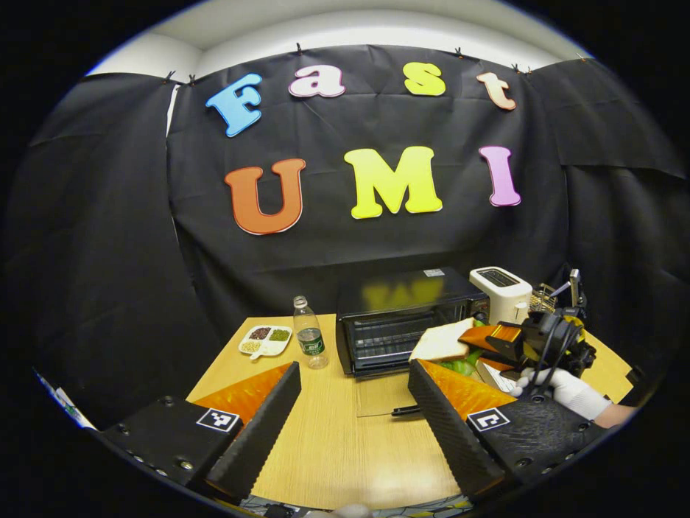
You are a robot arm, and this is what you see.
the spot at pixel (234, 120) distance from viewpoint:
70.6 centimeters
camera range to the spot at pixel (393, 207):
81.7 centimeters
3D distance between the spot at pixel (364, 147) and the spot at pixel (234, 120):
54.6 centimeters
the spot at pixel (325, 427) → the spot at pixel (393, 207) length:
78.0 centimeters
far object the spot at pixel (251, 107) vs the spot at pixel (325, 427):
The spot at pixel (251, 107)
